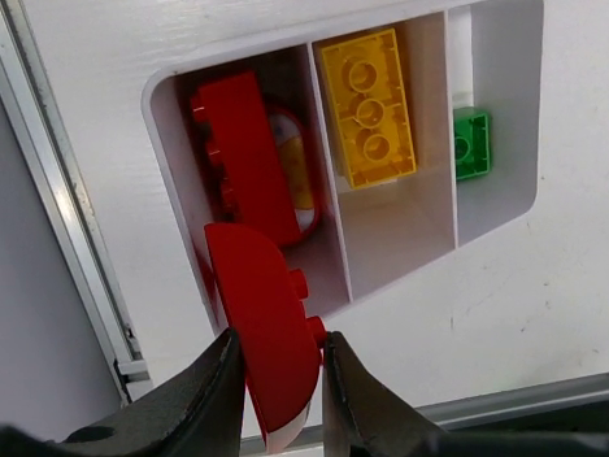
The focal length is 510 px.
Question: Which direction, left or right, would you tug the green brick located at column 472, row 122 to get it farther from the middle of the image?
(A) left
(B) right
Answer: B

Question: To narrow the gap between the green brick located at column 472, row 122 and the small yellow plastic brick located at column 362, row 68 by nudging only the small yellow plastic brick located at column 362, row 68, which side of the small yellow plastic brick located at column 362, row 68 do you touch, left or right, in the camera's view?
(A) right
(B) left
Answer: B

